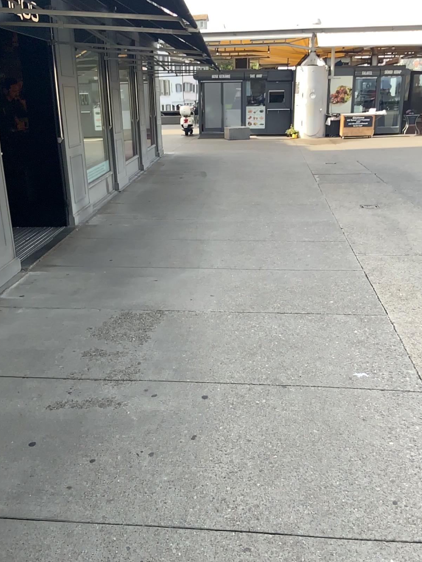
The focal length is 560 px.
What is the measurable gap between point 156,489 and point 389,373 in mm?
1642

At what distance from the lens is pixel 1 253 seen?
4773 millimetres

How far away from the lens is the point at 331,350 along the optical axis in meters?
3.61

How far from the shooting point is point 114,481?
238 cm

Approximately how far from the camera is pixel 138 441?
266cm

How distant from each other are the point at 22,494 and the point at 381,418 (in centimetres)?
174

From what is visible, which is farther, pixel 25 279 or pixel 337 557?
pixel 25 279

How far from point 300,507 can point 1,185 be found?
3.84 meters

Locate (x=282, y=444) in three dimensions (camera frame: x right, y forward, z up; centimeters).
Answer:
(34, 263, -77)

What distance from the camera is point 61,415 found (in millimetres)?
2893

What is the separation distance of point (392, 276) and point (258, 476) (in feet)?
9.96

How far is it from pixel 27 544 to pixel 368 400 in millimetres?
1830

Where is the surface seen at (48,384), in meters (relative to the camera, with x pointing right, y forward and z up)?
(-0.94, 3.23, -0.60)

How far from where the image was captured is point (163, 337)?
152 inches

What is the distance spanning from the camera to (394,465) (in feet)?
8.06

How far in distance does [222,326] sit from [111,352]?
0.83m

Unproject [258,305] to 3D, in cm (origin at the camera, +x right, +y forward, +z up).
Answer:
(37, 435, -19)

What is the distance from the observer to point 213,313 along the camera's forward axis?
424 centimetres

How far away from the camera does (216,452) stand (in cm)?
257
